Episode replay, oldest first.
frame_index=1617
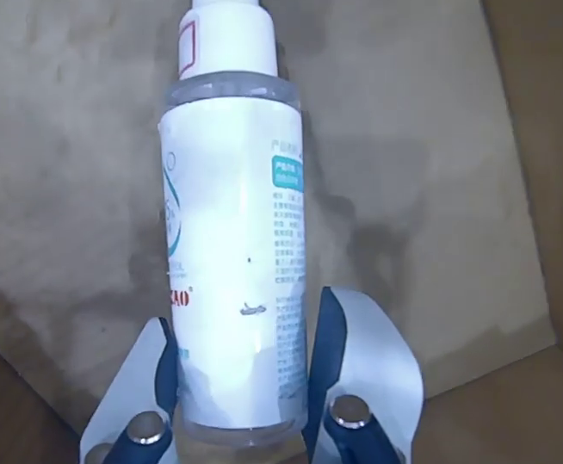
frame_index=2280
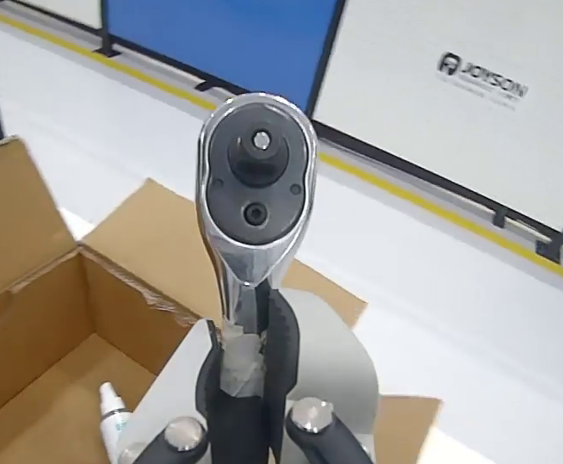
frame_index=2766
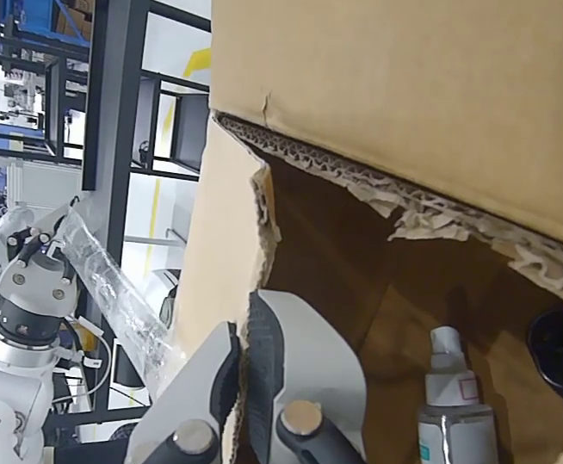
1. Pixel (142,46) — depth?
approximately 591 millimeters
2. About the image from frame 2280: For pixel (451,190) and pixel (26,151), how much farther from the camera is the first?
approximately 2058 millimeters
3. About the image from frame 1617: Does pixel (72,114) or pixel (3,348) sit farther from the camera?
pixel (3,348)
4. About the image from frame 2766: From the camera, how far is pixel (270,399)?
approximately 86 millimeters
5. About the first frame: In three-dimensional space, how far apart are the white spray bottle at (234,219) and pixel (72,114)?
approximately 82 millimeters
